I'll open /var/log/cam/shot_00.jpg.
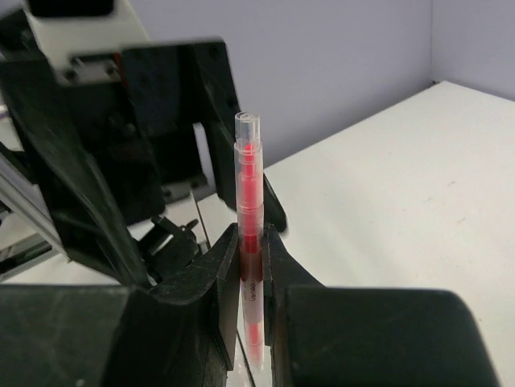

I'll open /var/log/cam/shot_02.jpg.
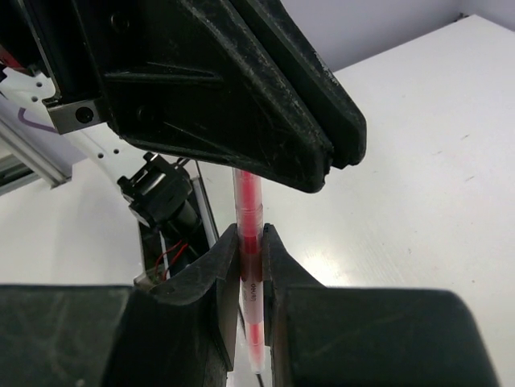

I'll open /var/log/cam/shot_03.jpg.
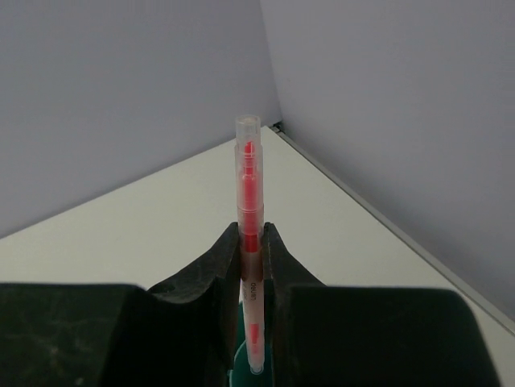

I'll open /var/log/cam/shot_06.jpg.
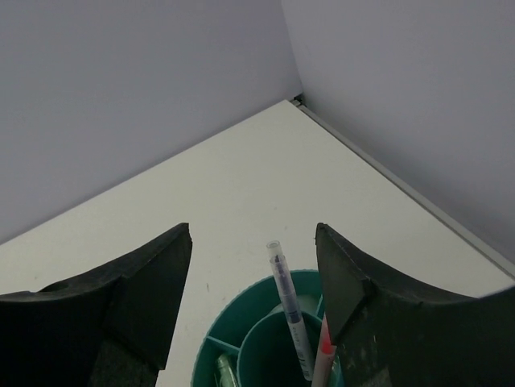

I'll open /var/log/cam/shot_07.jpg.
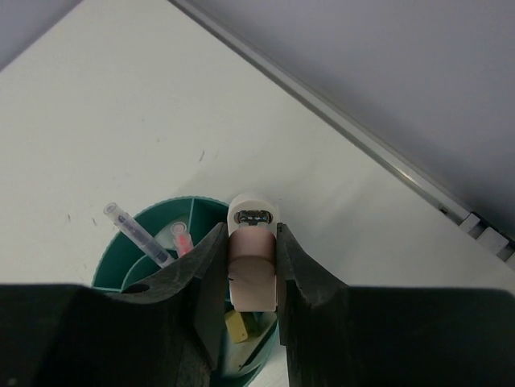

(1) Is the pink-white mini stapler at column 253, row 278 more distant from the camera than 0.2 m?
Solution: nope
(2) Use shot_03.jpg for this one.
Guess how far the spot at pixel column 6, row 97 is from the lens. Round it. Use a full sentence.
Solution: The camera depth at the spot at pixel column 6, row 97 is 0.47 m.
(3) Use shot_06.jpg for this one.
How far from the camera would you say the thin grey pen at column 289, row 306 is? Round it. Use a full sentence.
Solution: The thin grey pen at column 289, row 306 appears at a camera distance of 0.19 m.
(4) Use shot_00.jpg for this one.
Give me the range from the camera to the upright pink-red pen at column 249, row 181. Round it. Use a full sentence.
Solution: The upright pink-red pen at column 249, row 181 appears at a camera distance of 0.11 m.
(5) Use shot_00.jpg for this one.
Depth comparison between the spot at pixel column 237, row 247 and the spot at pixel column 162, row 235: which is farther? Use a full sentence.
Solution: Of the spot at pixel column 237, row 247 and the spot at pixel column 162, row 235, the one farther from the camera is the spot at pixel column 162, row 235.
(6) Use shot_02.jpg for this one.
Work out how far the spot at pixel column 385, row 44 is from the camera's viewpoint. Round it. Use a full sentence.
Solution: The z-distance from the camera to the spot at pixel column 385, row 44 is 0.76 m.
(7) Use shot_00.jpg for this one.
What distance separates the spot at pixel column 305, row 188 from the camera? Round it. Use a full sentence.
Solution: The camera sees the spot at pixel column 305, row 188 at a depth of 0.66 m.
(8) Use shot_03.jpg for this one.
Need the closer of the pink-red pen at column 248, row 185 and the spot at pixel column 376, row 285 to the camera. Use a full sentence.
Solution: Between the pink-red pen at column 248, row 185 and the spot at pixel column 376, row 285, the one closer to the camera is the pink-red pen at column 248, row 185.
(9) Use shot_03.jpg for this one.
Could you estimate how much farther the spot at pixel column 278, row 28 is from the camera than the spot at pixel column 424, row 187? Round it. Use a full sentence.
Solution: How much farther the spot at pixel column 278, row 28 is than the spot at pixel column 424, row 187 from the camera: 0.16 m.
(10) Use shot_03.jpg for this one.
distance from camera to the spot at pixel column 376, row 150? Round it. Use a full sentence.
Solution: The spot at pixel column 376, row 150 is at a depth of 0.44 m.
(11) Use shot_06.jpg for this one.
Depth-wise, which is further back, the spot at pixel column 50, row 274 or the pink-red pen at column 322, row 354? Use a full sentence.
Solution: Comparing the spot at pixel column 50, row 274 with the pink-red pen at column 322, row 354, the object at greater depth is the spot at pixel column 50, row 274.
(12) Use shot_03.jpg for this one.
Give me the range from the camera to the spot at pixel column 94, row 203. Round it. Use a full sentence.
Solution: The spot at pixel column 94, row 203 is at a depth of 0.58 m.
